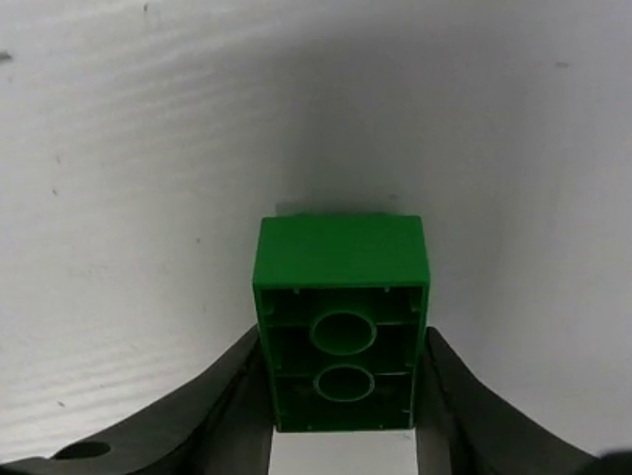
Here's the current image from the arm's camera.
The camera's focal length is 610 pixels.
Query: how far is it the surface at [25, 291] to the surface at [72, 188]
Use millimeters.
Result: 33 millimeters
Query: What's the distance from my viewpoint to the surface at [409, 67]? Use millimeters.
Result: 106 millimeters
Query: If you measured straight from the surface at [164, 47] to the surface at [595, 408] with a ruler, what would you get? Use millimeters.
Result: 150 millimeters
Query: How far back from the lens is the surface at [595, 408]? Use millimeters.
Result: 171 millimeters
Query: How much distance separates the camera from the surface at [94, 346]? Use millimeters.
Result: 153 millimeters
